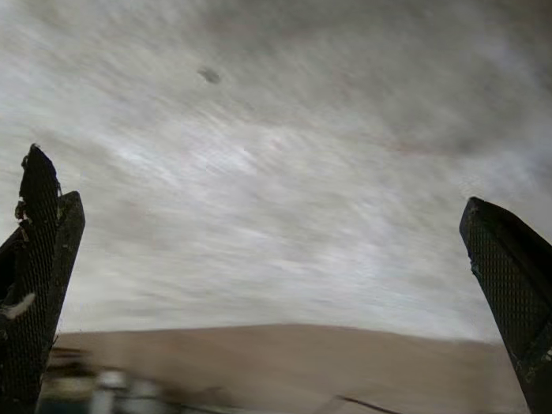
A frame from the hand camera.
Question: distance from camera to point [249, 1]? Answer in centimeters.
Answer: Close to 14.6 centimeters.

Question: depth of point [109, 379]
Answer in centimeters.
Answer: Close to 123.9 centimeters.

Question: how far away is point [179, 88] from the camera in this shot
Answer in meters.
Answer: I'd estimate 0.184 meters.

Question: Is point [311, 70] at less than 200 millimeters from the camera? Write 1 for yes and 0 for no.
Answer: 1

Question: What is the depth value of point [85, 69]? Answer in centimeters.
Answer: Depth: 17.7 centimeters.

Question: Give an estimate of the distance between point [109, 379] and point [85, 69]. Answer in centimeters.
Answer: About 121.8 centimeters, straight-line.

